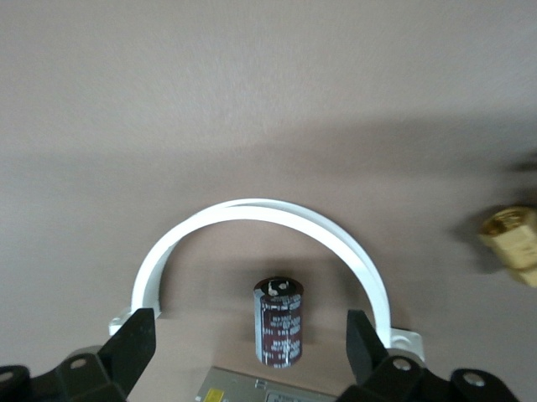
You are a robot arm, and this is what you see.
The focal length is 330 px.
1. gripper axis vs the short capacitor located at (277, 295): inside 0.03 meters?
Yep.
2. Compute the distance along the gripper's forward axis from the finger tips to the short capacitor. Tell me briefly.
Roughly 0.025 meters ahead of the tips.
